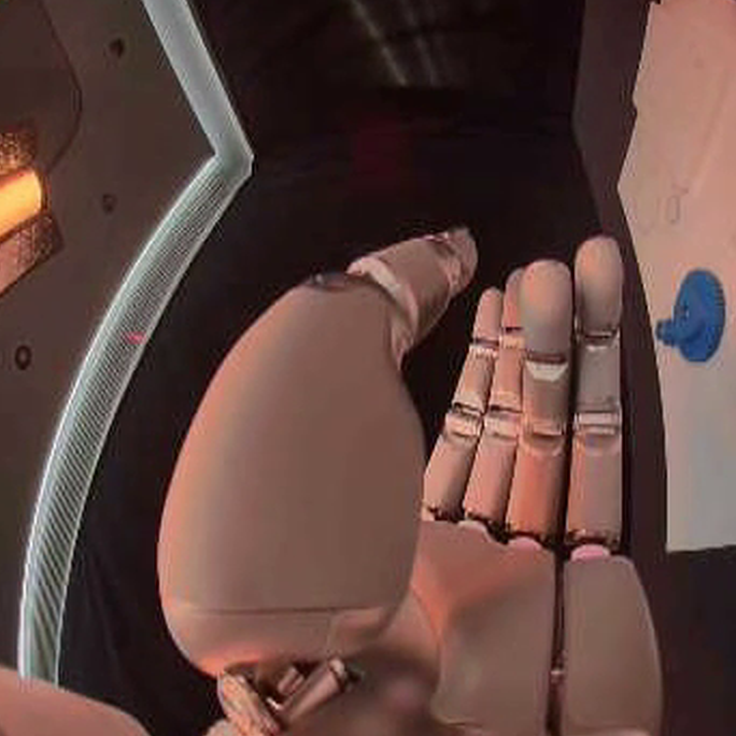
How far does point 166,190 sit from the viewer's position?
1247 mm

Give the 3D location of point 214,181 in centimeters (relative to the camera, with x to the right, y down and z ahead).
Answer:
(-88.3, -81.6, 140.4)

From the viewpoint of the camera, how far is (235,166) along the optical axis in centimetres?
149.8

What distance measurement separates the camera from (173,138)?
1241mm

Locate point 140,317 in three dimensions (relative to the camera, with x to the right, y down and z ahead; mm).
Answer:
(-1037, -168, 1112)

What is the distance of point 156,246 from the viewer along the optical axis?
3.878 ft

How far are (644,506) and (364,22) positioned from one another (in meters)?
1.406

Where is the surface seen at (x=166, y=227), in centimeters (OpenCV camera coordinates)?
(-102.3, -54.4, 122.3)

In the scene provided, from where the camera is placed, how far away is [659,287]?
8.05 inches

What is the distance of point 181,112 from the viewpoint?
1.256 metres

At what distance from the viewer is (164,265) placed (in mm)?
1203

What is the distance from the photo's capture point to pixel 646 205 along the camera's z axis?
0.224m

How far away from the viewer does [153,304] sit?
1.157 metres
